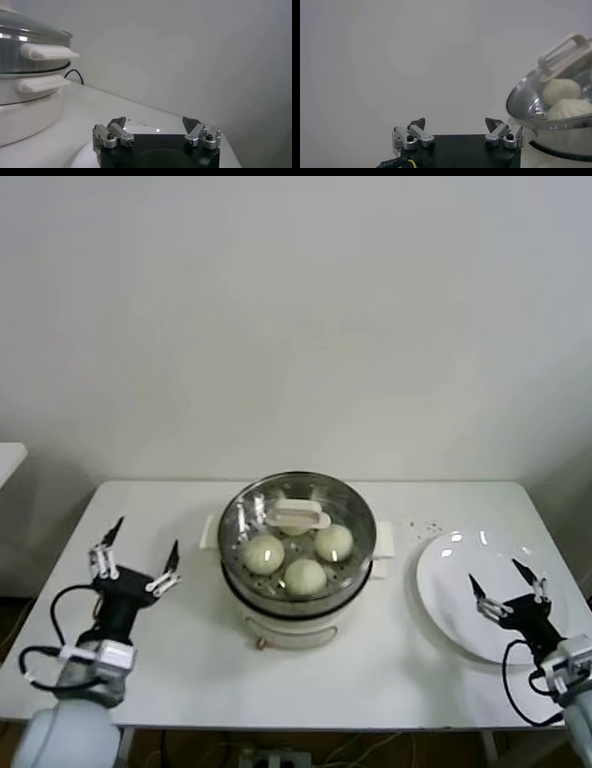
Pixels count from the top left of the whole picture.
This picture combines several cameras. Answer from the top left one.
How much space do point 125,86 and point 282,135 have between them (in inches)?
24.56

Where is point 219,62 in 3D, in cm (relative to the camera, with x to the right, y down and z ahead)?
(25.6, -8.0, 53.2)

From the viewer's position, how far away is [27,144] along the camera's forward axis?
303 millimetres

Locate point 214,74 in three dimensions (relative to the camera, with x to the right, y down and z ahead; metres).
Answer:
(0.244, -0.035, 0.546)

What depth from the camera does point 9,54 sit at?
0.231 metres

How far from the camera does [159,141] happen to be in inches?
6.09

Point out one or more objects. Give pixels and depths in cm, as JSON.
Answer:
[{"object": "steamer", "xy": [27, 59], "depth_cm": 25.0}, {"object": "white plate", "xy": [141, 128], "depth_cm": 43.2}]

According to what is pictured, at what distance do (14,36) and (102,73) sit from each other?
41.7 cm

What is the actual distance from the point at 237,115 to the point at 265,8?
0.371 metres

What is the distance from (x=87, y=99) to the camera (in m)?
0.548

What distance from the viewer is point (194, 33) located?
0.528 metres

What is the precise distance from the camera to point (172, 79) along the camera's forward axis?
1.915 ft

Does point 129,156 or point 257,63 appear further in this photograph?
point 257,63

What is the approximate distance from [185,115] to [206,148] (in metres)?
0.474

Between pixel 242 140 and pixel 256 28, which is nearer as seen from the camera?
pixel 256 28

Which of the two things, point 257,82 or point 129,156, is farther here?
point 257,82

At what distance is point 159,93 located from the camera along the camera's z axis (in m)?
0.608

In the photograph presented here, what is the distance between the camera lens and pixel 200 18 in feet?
1.683
